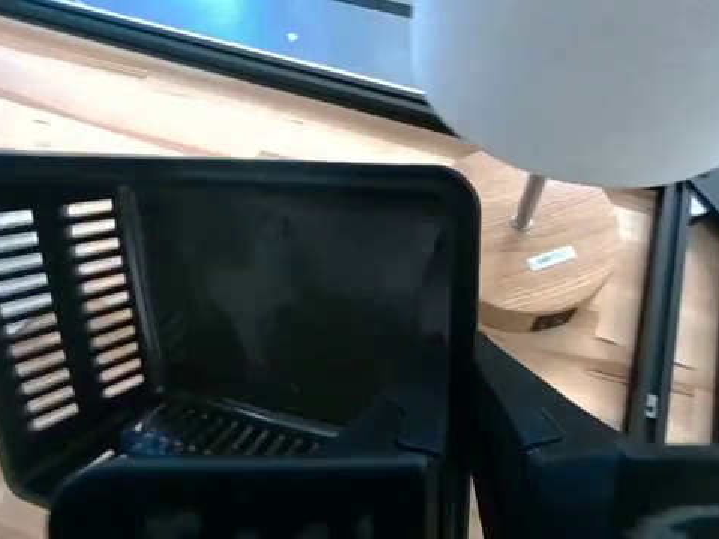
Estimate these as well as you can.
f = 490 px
Question: Find the depth of the point at (9, 145). Report lengths in millimeters.
Answer: 455 millimeters

Question: Compare the depth of the point at (114, 207) and the point at (119, 86). Which is farther?
Answer: the point at (119, 86)

Question: Compute the depth of the point at (598, 367) in camera coordinates. Report lengths in millimeters.
Answer: 317 millimeters

Question: What's the distance to the point at (196, 330) from the camera position (millimeters)?
Answer: 179 millimeters

Question: Depth check: which is nearer the camera, the point at (337, 154) or the point at (574, 274)?
Answer: the point at (574, 274)

Question: What is the direct line distance between the point at (598, 367) and the point at (337, 154) (millimeters)?
Answer: 268 millimeters

Question: how far apart the point at (114, 207) and the point at (574, 274)
Report lengths in millimeters.
Answer: 271 millimeters

